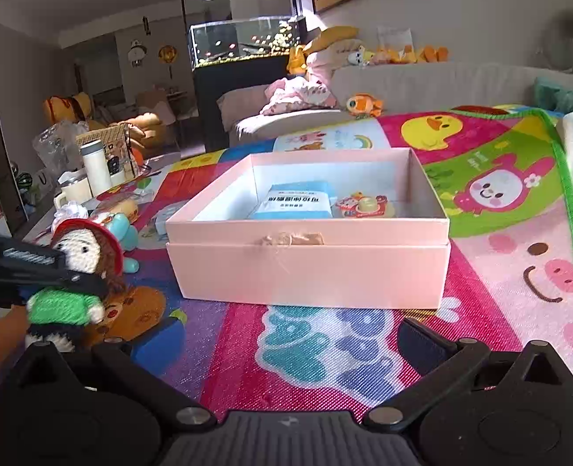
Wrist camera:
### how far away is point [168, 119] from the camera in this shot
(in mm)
around 3418 millimeters

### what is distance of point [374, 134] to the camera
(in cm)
around 53.8 centimeters

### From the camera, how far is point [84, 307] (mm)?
around 197 millimeters

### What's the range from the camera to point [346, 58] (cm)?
around 179.7 centimeters

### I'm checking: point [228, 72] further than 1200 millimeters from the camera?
yes

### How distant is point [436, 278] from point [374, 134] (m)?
around 0.404 meters

